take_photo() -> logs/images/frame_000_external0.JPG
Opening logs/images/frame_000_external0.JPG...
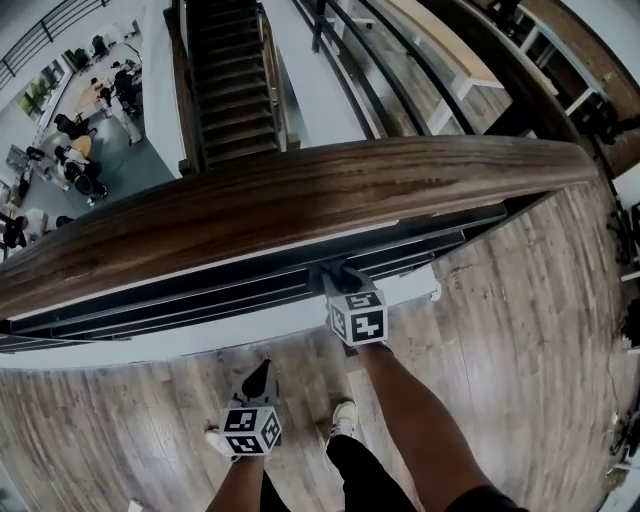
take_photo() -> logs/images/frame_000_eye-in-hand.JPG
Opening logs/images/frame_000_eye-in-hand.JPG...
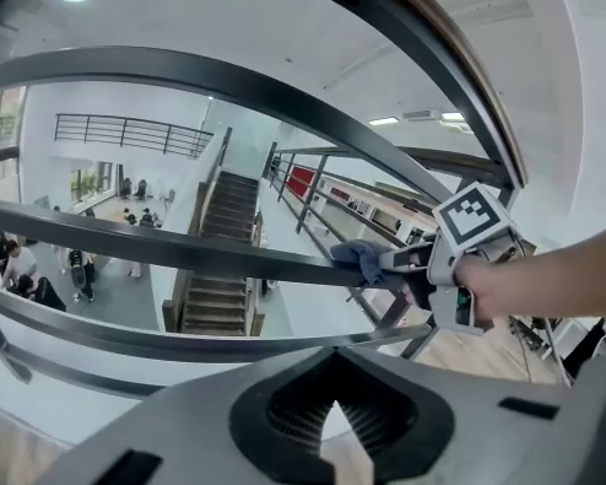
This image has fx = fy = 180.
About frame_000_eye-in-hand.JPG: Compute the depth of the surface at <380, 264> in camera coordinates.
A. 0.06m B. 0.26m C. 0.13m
B
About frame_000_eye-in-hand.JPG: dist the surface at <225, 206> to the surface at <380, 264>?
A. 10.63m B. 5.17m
B
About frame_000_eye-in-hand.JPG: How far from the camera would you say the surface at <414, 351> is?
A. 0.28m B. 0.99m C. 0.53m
C
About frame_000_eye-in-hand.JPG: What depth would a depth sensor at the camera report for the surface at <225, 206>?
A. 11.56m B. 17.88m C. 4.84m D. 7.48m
C
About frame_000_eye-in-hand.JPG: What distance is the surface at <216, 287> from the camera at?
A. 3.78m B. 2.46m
A
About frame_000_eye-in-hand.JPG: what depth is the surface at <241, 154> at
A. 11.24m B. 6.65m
B
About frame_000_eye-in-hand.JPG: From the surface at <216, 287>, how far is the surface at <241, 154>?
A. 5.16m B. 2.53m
A
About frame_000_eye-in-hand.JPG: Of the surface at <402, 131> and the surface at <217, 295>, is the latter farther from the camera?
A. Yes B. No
B
